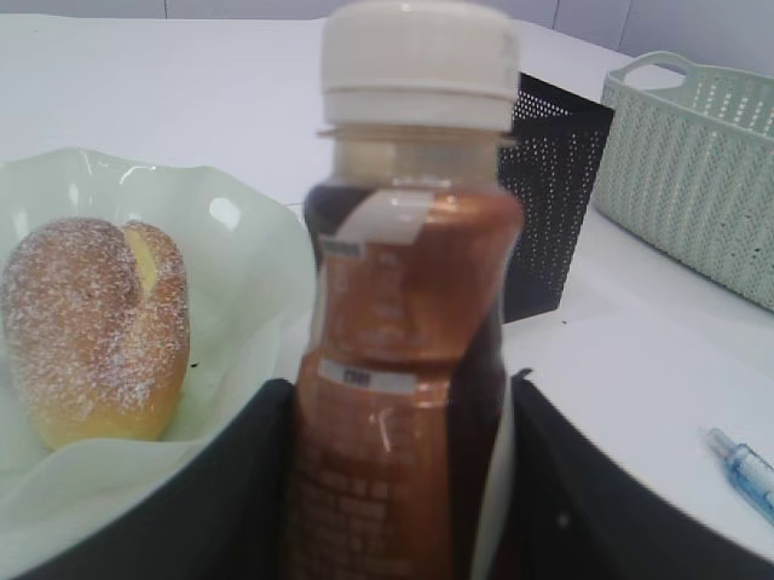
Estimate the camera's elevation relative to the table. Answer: The lens's height over the table is 7.0 inches.
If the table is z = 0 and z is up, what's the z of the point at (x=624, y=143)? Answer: Measured up from the table, the point at (x=624, y=143) is at 2.1 inches.
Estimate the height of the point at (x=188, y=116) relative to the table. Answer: The point at (x=188, y=116) is 0.0 inches above the table.
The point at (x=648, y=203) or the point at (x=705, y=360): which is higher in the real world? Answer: Of the point at (x=648, y=203) and the point at (x=705, y=360), the point at (x=648, y=203) is higher.
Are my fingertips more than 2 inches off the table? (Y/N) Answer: Y
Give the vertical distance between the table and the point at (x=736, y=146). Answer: Relative to the table, the height of the point at (x=736, y=146) is 3.1 inches.
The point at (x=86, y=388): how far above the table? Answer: The point at (x=86, y=388) is 1.5 inches above the table.
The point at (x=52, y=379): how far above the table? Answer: Relative to the table, the height of the point at (x=52, y=379) is 1.6 inches.
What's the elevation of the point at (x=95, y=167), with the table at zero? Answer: Measured up from the table, the point at (x=95, y=167) is at 1.8 inches.
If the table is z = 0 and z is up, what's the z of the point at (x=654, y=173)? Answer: Relative to the table, the height of the point at (x=654, y=173) is 1.8 inches.
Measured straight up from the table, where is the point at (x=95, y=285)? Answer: Measured up from the table, the point at (x=95, y=285) is at 2.3 inches.
